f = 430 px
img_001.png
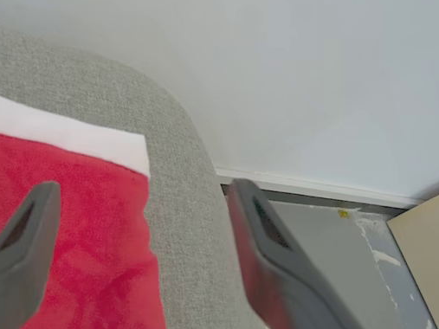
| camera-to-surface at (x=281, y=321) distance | 3 in |
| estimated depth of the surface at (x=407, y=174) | 37 in |
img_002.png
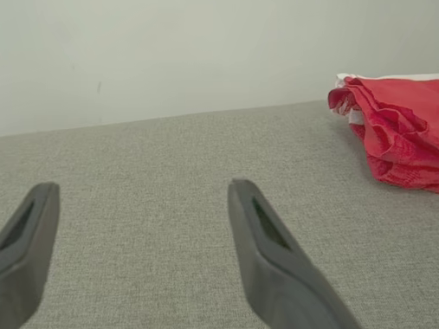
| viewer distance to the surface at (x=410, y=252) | 11 in |
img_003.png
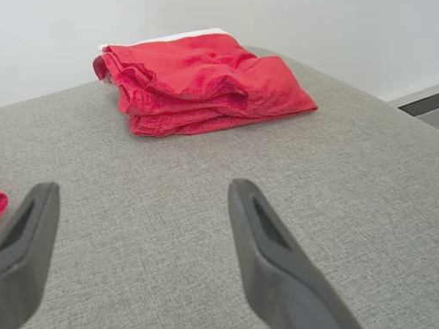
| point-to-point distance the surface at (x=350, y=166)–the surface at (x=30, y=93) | 19 in |
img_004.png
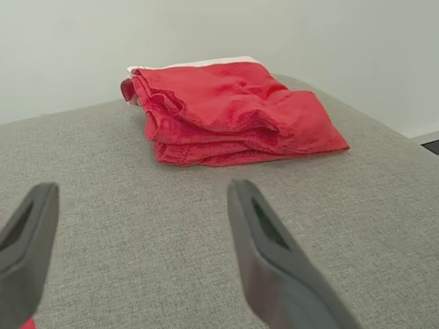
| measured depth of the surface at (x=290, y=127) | 13 in |
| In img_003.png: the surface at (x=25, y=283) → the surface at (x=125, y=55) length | 12 in |
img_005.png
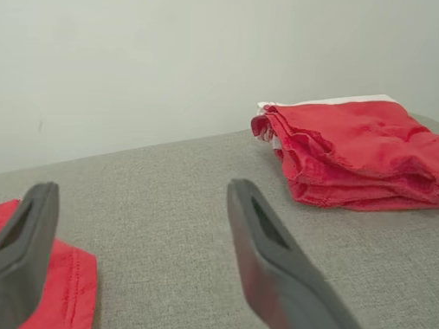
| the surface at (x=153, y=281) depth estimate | 11 in |
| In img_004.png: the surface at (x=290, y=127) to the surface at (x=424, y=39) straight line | 24 in |
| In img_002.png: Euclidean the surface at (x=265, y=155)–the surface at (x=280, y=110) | 5 in |
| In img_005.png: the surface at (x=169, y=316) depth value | 10 in |
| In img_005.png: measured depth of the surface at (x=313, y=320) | 3 in |
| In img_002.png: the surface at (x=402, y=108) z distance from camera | 13 in |
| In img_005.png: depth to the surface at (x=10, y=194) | 16 in |
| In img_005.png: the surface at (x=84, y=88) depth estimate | 24 in |
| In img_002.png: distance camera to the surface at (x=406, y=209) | 13 in |
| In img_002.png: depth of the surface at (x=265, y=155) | 15 in |
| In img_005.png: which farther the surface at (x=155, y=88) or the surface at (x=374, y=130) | the surface at (x=155, y=88) |
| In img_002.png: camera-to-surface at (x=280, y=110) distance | 20 in |
